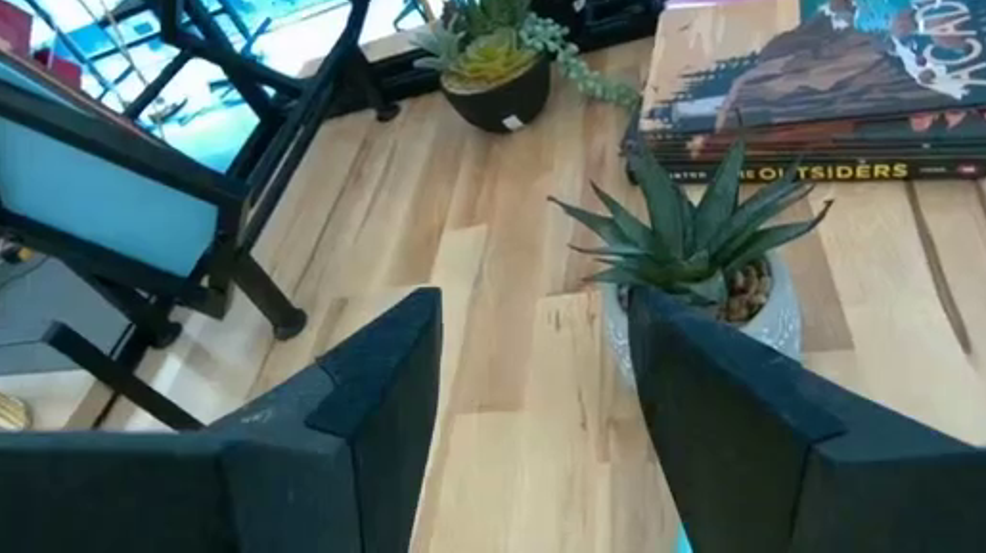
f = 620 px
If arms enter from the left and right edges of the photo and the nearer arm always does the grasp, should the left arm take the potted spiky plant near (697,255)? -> no
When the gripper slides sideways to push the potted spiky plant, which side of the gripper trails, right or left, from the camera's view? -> left
